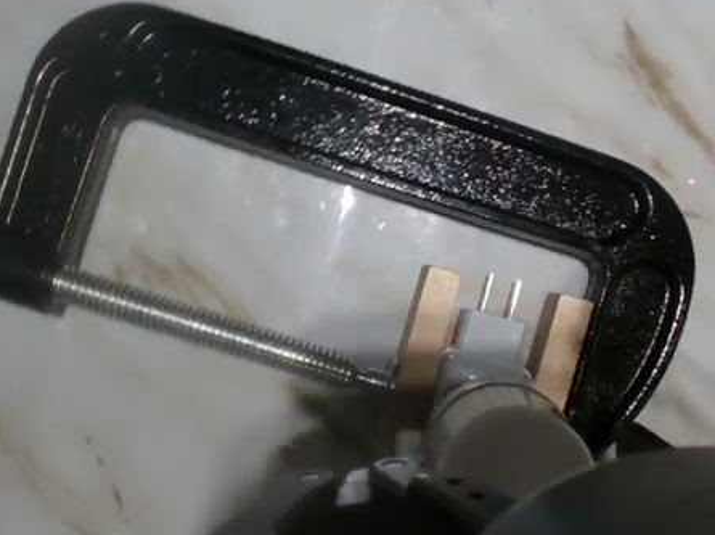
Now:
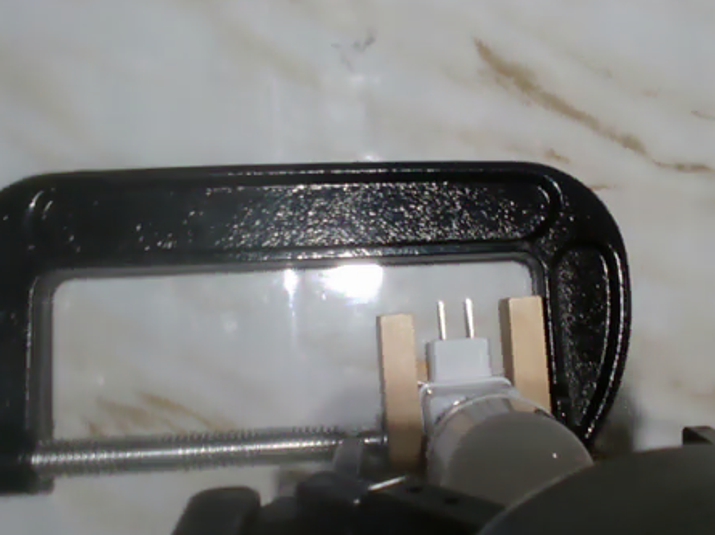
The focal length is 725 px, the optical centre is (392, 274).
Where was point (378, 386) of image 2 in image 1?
[401, 333]
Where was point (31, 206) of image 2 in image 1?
[131, 32]
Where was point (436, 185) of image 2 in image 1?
[530, 155]
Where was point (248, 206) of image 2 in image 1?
[338, 110]
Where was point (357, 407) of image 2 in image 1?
[373, 344]
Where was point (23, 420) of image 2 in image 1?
[57, 240]
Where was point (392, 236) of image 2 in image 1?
[468, 192]
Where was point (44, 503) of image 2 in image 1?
[50, 326]
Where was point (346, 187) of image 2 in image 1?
[441, 125]
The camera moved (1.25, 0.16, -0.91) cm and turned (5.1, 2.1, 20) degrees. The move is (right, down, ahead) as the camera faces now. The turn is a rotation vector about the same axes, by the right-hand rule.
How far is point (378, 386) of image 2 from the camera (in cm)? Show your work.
Same point in image 1: (401, 333)
Lens distortion: small
With the camera's turn undone = (401, 333) rotated by (-5.1, -2.1, -20) degrees = (406, 395)
Parallax in x = 406 - 378 = 28 px
Pixels from centre = 406 - 392 = 14 px
Depth = (focal length * move right - pixels from centre * move ahead) / parallax = (725 * 1.25 - 14 * (-0.91)) / 28 = (906.25 - (-12.74)) / 28 = 918.99 / 28 = 32.8 cm
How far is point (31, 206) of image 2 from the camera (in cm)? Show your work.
Same point in image 1: (131, 32)
Lens distortion: small
With the camera's turn undone = (131, 32) rotated by (-5.1, -2.1, -20) degrees = (50, 204)
Parallax in x = 50 - 31 = 19 px
Pixels from centre = 50 - 392 = -342 px
Depth = (focal length * move right - pixels from centre * move ahead) / parallax = (725 * 1.25 - (-342) * (-0.91)) / 19 = (906.25 - 311.22) / 19 = 595.03 / 19 = 31.3 cm
